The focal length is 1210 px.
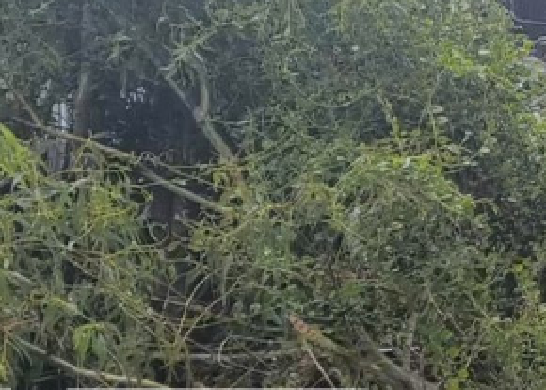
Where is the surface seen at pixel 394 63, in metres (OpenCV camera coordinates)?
(0.43, -0.46, 4.32)

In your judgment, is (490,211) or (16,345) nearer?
(16,345)

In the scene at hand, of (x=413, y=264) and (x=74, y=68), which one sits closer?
(x=413, y=264)

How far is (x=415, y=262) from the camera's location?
12.1 ft

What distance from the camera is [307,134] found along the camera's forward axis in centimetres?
420

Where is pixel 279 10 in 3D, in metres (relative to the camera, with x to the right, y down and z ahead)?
(0.03, -0.65, 4.35)

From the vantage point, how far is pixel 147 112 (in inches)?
195

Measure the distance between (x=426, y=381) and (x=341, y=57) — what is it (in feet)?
4.43

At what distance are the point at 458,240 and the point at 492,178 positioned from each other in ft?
2.07

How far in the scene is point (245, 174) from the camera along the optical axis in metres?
4.30

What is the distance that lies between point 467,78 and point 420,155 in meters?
0.63

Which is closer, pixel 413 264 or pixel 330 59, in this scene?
pixel 413 264

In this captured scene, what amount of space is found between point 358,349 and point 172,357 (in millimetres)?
555

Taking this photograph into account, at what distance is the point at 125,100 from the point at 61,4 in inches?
17.6

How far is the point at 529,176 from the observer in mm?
4333

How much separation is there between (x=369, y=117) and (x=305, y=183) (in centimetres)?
61

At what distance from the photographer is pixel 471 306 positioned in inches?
148

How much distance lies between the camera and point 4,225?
12.1ft

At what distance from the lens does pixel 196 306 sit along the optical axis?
12.5ft

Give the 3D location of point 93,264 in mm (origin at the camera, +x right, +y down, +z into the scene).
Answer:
(-547, 214, 3732)

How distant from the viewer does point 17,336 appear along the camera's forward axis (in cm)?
360
